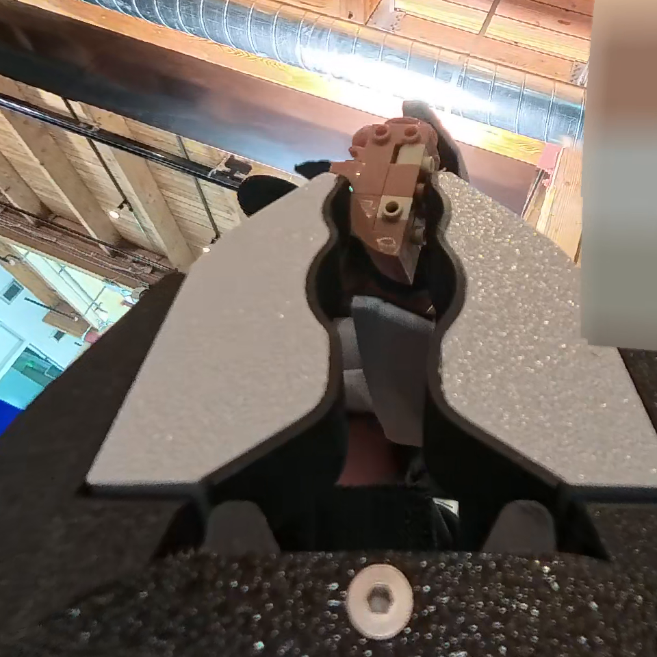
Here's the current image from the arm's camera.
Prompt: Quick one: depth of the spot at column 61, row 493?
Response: Around 6.9 cm

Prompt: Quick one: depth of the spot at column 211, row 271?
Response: Around 9.6 cm

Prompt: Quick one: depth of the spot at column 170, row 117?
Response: Around 280.9 cm

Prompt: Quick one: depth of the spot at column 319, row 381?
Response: Around 7.7 cm

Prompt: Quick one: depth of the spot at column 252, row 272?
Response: Around 9.6 cm

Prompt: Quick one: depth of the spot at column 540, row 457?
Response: Around 6.7 cm

